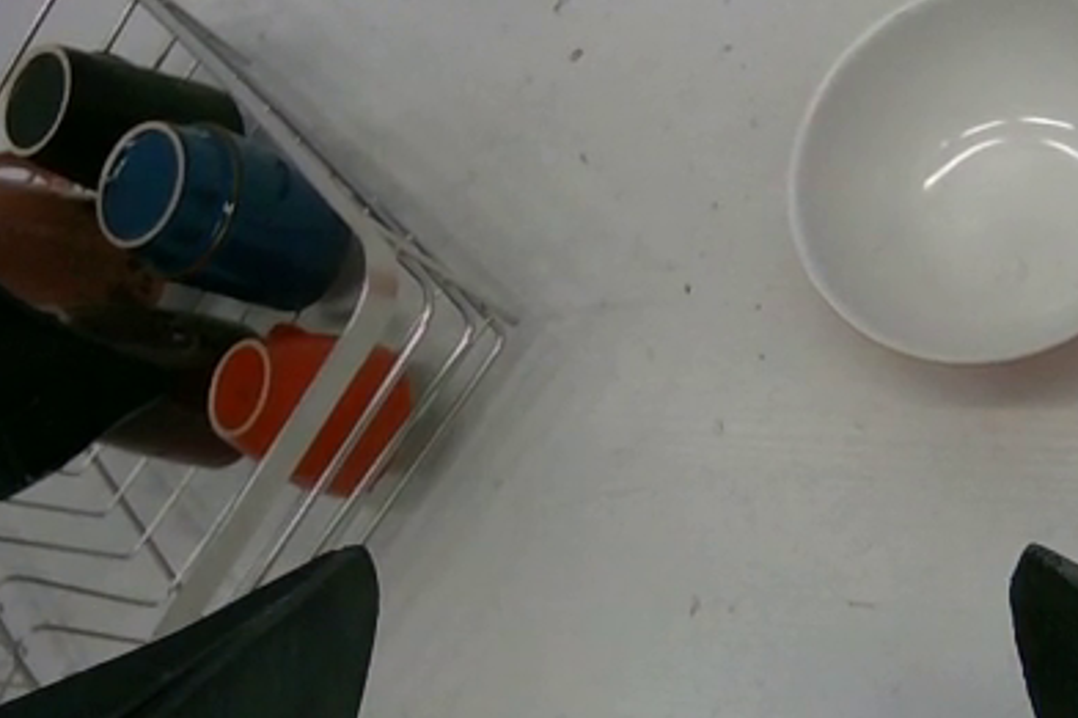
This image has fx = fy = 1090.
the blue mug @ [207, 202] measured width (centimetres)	6
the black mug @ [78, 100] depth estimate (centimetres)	44
